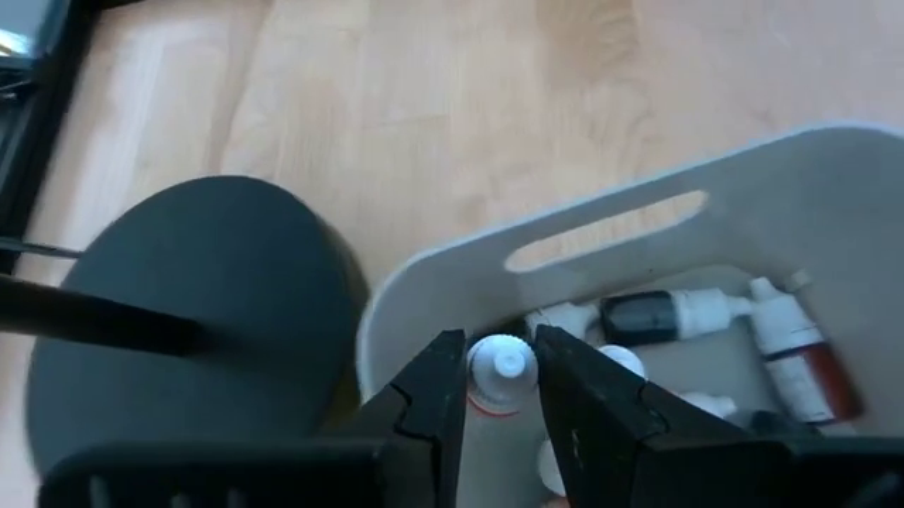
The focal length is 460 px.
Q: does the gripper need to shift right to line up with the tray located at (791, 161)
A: Yes.
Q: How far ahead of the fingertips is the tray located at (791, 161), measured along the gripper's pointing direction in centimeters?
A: 1.3 centimetres or so.
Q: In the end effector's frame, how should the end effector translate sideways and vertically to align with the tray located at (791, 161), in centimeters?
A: It's 7.0 centimetres to the right and 4.0 centimetres up.
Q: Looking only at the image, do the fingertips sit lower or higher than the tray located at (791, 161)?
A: In the image, the fingertips appear lower than the tray located at (791, 161).
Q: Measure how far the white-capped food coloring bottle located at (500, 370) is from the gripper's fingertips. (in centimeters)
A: 1.3 centimetres from the fingertips.
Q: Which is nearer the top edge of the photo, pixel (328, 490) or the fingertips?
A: The fingertips are nearer the top of the photo than pixel (328, 490).
